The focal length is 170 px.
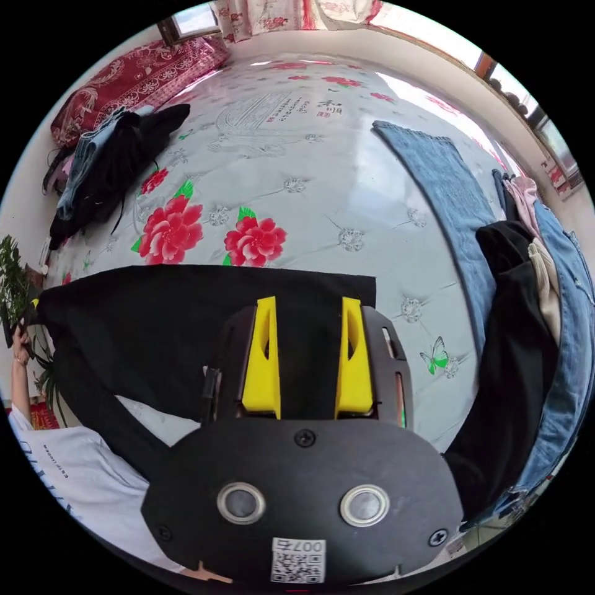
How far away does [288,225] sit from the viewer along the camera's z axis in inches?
8.90

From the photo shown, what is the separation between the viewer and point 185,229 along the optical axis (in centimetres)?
23.4

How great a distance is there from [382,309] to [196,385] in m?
0.272

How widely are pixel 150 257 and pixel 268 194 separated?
0.746 feet

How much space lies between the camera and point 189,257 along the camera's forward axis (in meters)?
0.227

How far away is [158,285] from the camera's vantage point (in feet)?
0.737

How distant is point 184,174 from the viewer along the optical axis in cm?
25.1

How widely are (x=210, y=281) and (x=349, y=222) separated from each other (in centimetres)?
21.2

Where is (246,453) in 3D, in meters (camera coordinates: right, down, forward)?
(-0.016, 0.045, 0.040)

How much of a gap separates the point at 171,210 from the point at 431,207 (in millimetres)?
464

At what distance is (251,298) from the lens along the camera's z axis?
0.216 m

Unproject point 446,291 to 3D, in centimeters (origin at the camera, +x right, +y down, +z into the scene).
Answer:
(22.6, -1.9, 20.7)

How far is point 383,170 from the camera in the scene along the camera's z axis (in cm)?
23.4

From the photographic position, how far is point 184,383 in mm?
205

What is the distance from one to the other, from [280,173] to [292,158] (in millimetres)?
43

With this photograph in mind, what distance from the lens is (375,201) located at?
0.227m

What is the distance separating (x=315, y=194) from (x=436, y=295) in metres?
0.235

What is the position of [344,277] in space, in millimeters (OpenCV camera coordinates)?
(60, -33, 215)
